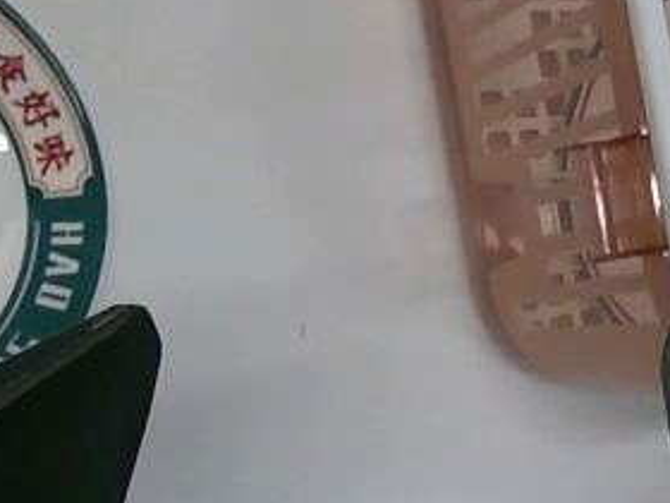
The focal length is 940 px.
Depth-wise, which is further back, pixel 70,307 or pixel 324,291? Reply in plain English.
Ranking pixel 70,307 and pixel 324,291 by depth, the farther comes out as pixel 324,291.
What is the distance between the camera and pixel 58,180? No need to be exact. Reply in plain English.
The depth of pixel 58,180 is 15 in.
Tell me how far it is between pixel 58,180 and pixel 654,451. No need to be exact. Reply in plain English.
Taking depth into account, pixel 58,180 and pixel 654,451 are 14 in apart.
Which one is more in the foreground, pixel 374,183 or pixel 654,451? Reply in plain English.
Comparing how far pixel 374,183 and pixel 654,451 are from the camera, the nearer is pixel 374,183.
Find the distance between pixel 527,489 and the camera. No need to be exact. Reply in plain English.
The photo places pixel 527,489 at a depth of 19 in.
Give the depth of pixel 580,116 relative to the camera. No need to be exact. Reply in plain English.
The camera sees pixel 580,116 at a depth of 14 in.
